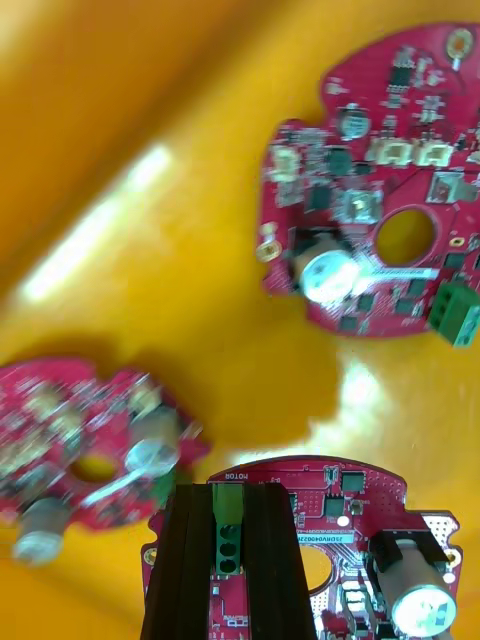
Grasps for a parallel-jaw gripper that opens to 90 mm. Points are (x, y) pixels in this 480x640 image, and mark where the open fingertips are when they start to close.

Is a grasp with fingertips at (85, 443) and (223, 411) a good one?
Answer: Yes

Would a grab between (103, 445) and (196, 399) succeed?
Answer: Yes

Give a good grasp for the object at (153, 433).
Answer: [[101, 446], [203, 403]]

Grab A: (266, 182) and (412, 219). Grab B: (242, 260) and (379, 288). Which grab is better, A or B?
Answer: B

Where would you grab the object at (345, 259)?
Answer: [[266, 308], [376, 211]]

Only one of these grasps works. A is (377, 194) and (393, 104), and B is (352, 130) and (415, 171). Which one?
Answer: A

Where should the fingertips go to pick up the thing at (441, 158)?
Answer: [[392, 204], [415, 91]]

